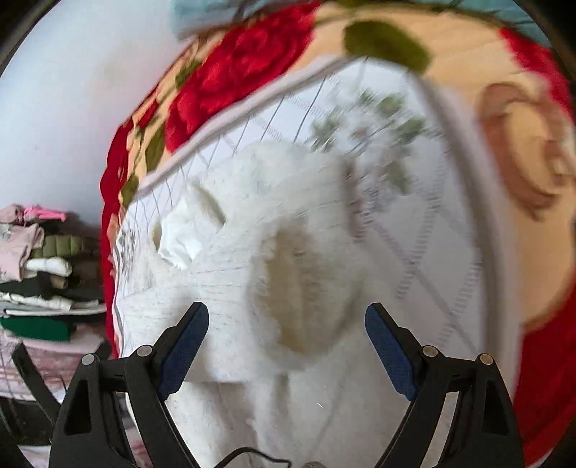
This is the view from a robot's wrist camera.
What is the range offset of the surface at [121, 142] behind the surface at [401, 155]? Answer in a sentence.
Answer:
The distance from the camera to the surface at [121, 142] exceeds that to the surface at [401, 155] by 52.0 centimeters.
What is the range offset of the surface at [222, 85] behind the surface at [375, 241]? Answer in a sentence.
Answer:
The distance from the camera to the surface at [222, 85] exceeds that to the surface at [375, 241] by 16.3 centimeters.
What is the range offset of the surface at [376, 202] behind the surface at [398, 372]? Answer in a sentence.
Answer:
The distance from the camera to the surface at [376, 202] exceeds that to the surface at [398, 372] by 12.0 centimeters.
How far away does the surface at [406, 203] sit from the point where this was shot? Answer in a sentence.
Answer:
Measured from the camera, the surface at [406, 203] is 17.4 centimeters away.
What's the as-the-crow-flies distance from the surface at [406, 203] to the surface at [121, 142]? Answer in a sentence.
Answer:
The real-world distance between the surface at [406, 203] and the surface at [121, 142] is approximately 107.4 centimeters.
